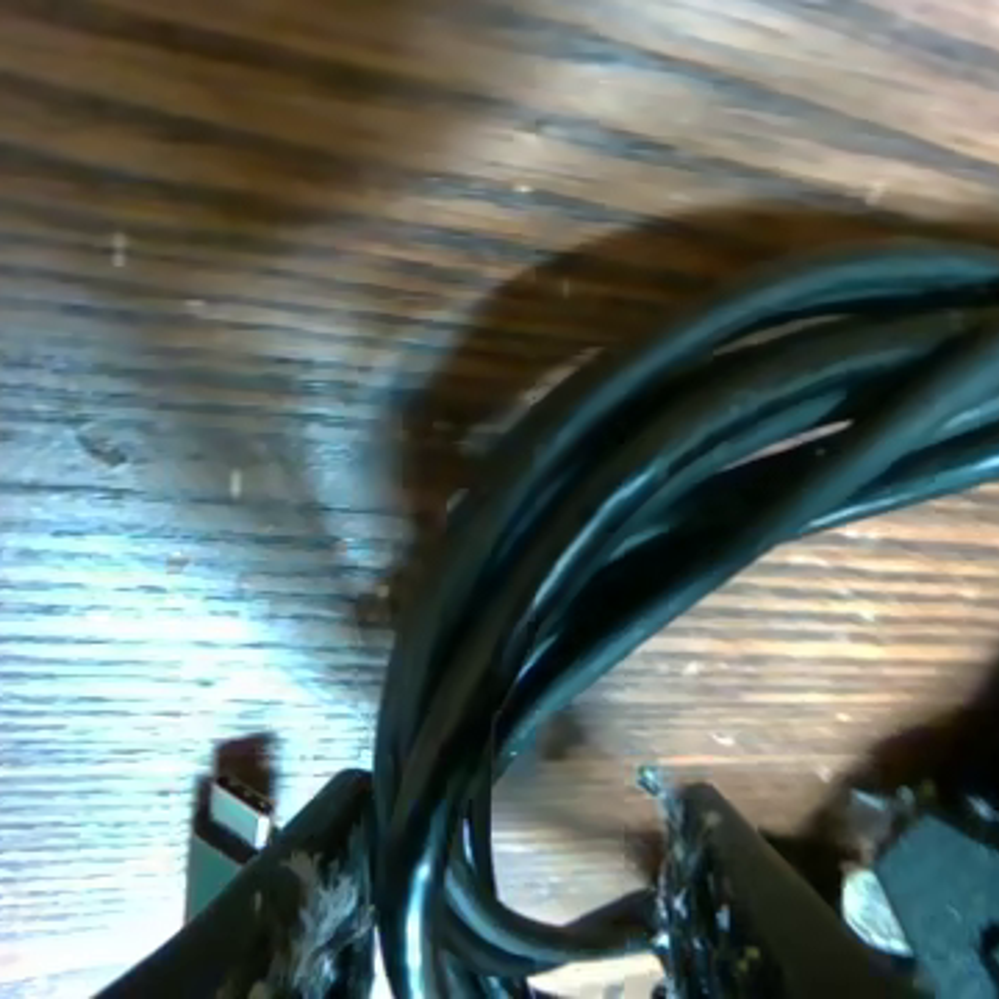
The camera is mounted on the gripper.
The silver-tipped plug located at 240,806 sits 11.0cm from the camera.
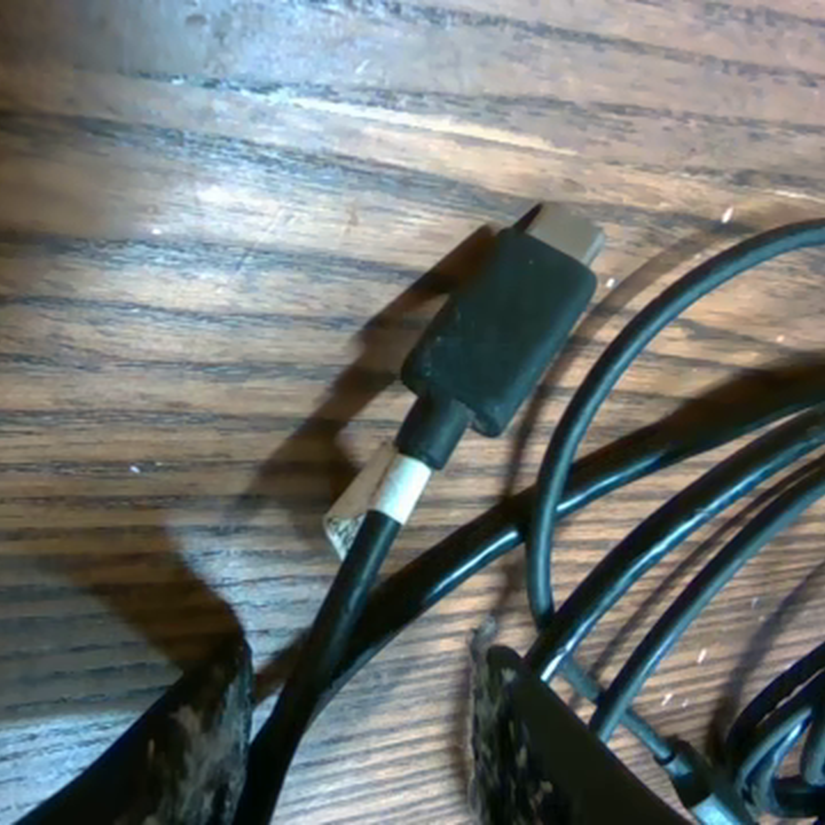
The plug located at 507,335 sits 8.0cm from the camera.
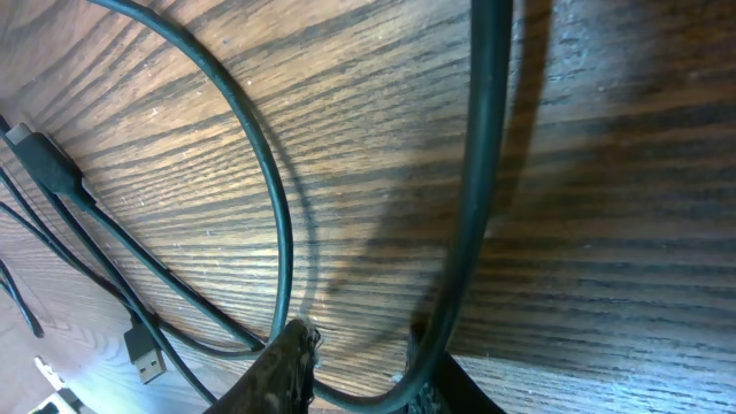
The flat plug located at 144,350 sits 20.5cm from the camera.
